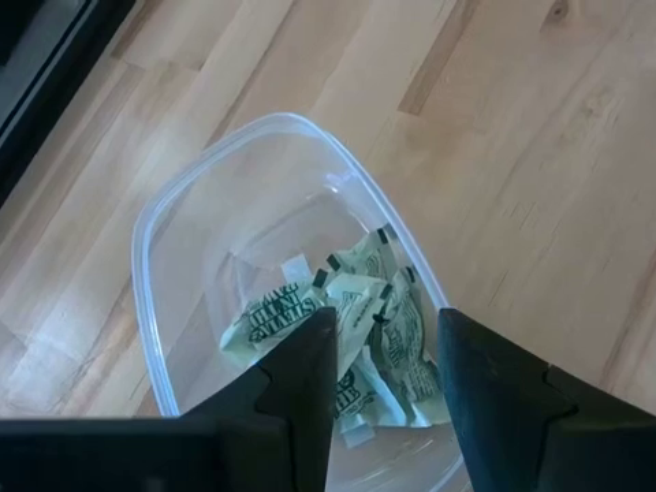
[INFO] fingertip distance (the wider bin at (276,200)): 0.120 m
